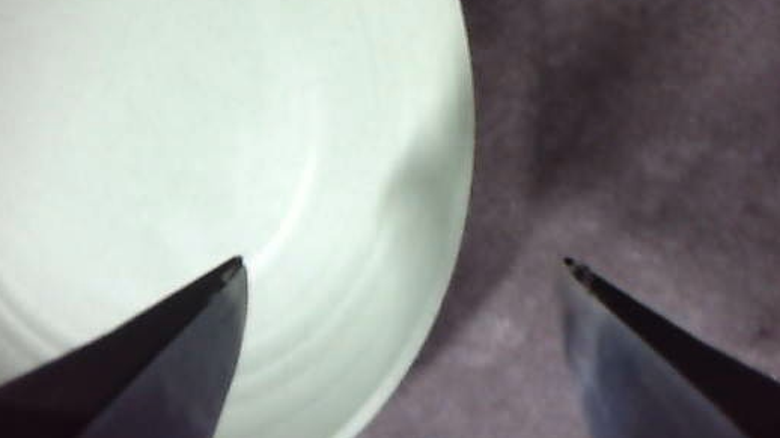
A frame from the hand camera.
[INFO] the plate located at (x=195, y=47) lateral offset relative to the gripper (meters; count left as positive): 0.056
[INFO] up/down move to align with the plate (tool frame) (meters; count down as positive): -0.032
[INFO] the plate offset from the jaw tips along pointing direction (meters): 0.057
